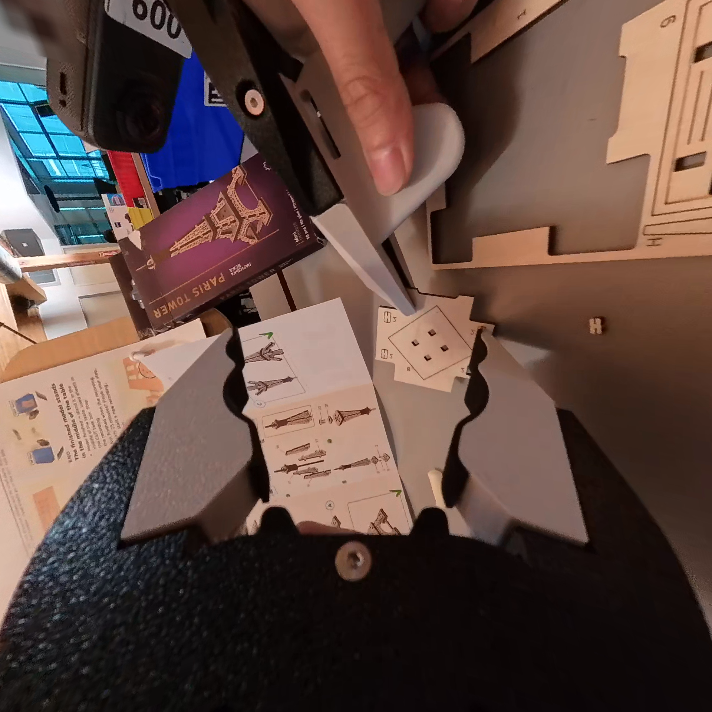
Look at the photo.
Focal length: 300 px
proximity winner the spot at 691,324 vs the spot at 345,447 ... spot at 691,324
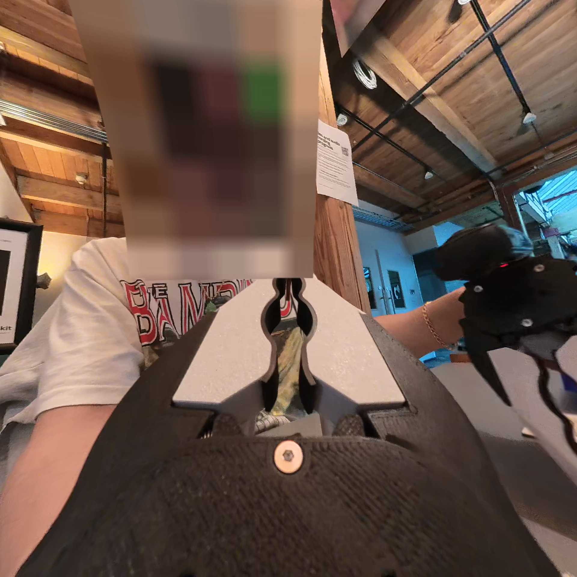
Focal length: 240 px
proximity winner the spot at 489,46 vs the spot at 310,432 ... spot at 310,432
